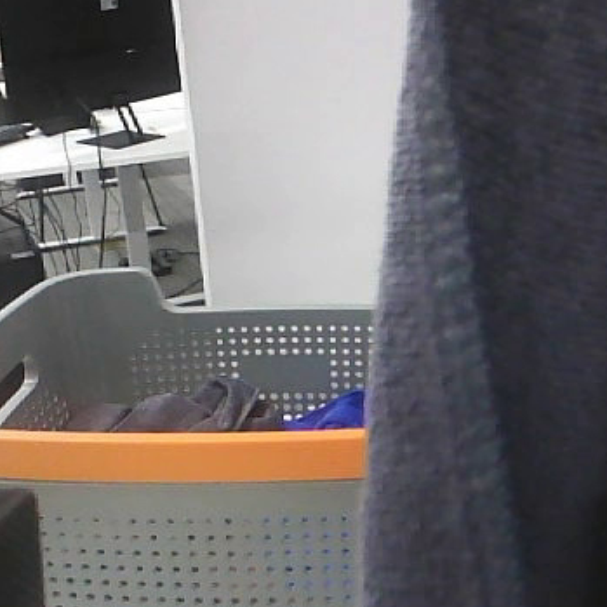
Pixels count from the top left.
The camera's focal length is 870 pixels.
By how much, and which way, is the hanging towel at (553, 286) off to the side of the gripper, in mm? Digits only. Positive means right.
+25
